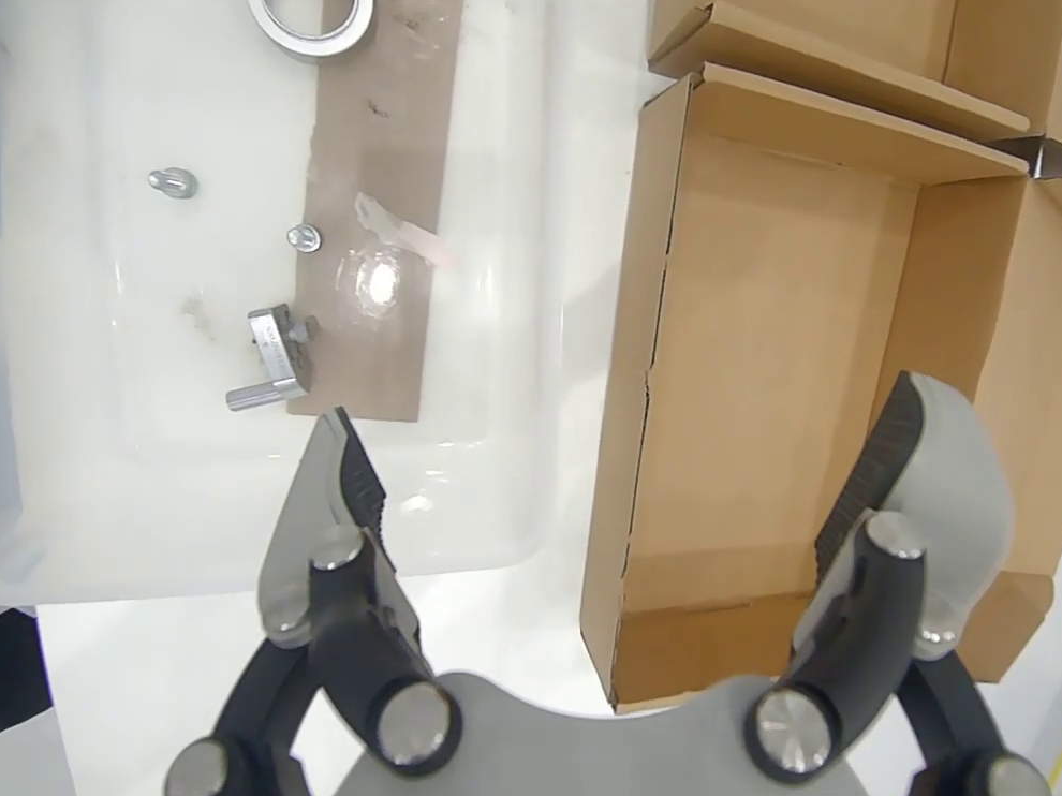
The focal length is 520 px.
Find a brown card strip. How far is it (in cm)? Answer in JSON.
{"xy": [382, 120], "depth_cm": 23.4}
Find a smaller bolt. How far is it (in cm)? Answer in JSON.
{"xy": [306, 238], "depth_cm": 22.5}
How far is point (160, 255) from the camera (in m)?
0.216
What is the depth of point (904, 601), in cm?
7.1
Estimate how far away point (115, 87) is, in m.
0.196
